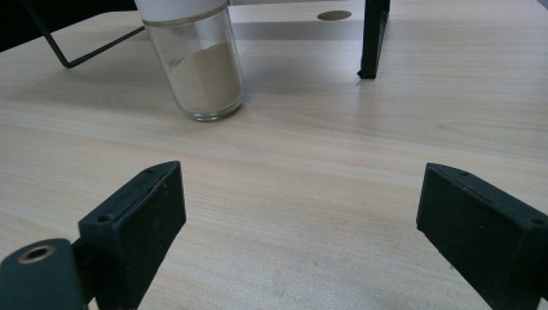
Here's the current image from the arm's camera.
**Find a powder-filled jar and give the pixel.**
<197, 61>

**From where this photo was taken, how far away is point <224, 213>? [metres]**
0.165 m

